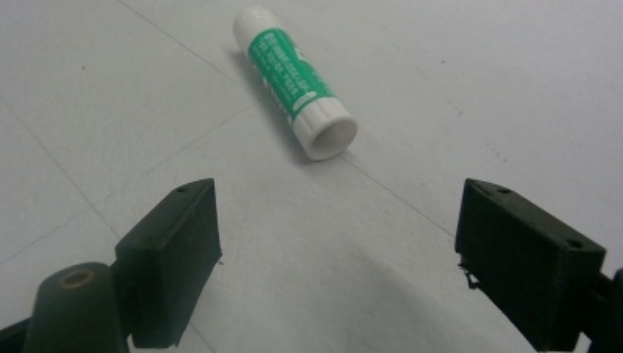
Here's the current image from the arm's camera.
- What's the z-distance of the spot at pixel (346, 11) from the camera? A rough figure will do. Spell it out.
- Twenty-four centimetres.
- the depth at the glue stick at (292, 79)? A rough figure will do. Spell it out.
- Sixteen centimetres.
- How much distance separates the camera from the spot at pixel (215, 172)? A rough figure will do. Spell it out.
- Fifteen centimetres.
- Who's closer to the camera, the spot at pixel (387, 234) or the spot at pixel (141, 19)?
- The spot at pixel (387, 234).
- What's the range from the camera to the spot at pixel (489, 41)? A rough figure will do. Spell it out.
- Twenty-three centimetres.
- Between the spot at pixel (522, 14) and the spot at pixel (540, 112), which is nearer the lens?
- The spot at pixel (540, 112).
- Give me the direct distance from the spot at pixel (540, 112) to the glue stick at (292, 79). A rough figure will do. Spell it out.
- Fourteen centimetres.
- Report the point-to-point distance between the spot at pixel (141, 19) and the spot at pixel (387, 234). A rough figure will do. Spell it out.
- Twenty centimetres.
